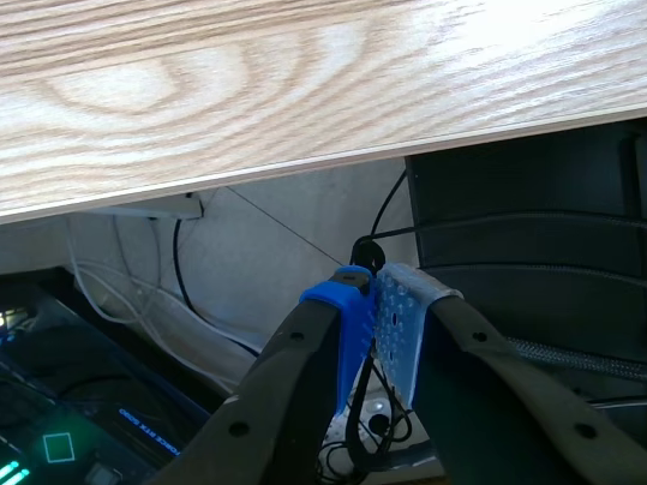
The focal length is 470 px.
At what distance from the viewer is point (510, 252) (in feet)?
1.153

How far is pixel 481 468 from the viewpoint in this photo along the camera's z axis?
8.0 centimetres

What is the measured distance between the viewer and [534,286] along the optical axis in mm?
352

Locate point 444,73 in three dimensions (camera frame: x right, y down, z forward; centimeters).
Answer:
(3.1, -4.4, 12.3)

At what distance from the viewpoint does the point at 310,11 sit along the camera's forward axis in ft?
0.413

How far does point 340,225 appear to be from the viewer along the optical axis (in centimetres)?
86.1

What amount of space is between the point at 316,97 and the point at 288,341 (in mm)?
68

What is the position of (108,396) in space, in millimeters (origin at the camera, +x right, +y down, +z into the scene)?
(-359, 258, 783)

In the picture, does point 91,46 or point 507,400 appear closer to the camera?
point 507,400

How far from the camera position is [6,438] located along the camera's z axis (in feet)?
2.233

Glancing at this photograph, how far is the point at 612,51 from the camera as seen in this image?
11.9cm

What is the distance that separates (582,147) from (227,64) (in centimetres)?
30.3

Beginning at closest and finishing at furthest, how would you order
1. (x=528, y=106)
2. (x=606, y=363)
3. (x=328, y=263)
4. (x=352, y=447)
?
(x=528, y=106), (x=606, y=363), (x=352, y=447), (x=328, y=263)

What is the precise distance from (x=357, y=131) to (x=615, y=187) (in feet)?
0.972

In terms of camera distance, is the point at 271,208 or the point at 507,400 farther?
the point at 271,208

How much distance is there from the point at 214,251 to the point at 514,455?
0.848m

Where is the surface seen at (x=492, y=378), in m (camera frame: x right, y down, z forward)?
(0.028, 0.023, 0.077)

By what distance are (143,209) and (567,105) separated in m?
0.635

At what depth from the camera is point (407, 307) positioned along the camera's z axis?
0.107 meters

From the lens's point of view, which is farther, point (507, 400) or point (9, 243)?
point (9, 243)

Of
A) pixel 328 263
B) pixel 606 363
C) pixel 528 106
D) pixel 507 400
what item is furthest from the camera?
pixel 328 263

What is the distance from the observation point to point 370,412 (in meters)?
0.845

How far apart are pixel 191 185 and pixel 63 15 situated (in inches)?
2.27
